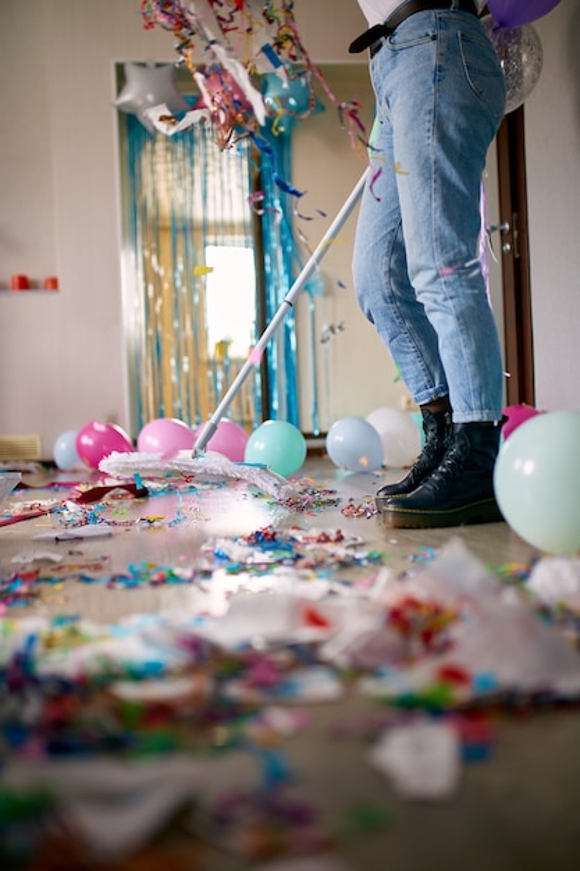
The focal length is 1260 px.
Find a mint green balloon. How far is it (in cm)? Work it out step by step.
Position in the image: (277, 447)
Opposite edges: (248, 441), (305, 452)
Apparent size = sqrt((305 - 248)^2 + (452 - 441)^2) = 58 px
Physical size: about 20.1 cm
Distance from the camera = focal length * physical size / apparent size = 1260 * 20.1 / 58 = 436.7 cm
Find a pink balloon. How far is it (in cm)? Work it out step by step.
Position in the image: (100, 441)
Opposite edges: (75, 445), (128, 437)
Apparent size = sqrt((128 - 75)^2 + (445 - 437)^2) = 54 px
Physical size: about 20.9 cm
Distance from the camera = focal length * physical size / apparent size = 1260 * 20.9 / 54 = 487.7 cm
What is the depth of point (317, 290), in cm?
632.3
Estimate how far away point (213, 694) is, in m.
2.162
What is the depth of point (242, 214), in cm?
632.3
